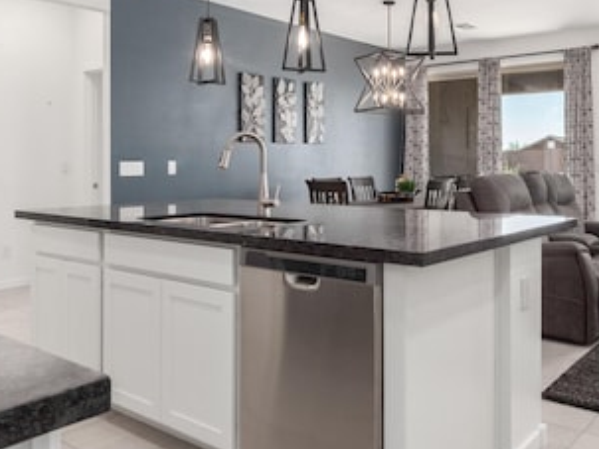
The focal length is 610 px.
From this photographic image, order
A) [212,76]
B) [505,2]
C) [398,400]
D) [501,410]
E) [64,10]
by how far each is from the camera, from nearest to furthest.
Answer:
[398,400] → [501,410] → [212,76] → [505,2] → [64,10]

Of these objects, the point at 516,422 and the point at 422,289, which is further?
the point at 516,422

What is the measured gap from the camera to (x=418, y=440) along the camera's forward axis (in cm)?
184

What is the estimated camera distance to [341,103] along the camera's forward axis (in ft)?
22.8

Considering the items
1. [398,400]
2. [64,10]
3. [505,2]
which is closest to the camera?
[398,400]

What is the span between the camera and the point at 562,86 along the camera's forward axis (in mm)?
6513

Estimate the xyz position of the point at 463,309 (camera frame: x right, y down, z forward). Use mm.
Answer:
(548, 276, 1997)

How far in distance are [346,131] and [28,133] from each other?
3240 millimetres

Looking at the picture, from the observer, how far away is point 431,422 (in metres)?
1.89

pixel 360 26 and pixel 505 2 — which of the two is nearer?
pixel 505 2

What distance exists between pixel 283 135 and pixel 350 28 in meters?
1.44

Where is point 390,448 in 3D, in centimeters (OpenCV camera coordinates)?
(27, 64, 183)

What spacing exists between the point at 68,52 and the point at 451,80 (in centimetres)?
443

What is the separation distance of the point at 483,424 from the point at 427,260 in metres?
0.86

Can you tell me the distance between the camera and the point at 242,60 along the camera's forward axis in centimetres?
579

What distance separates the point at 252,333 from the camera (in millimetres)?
2167

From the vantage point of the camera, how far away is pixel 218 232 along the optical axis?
2.21 m

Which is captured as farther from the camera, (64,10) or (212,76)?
(64,10)

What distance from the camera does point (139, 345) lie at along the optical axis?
262cm

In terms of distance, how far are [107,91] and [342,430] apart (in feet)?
12.1

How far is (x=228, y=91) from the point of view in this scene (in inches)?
223

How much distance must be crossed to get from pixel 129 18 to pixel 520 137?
4.46m

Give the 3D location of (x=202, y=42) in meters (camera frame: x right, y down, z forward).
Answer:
(-0.52, -1.01, 3.33)
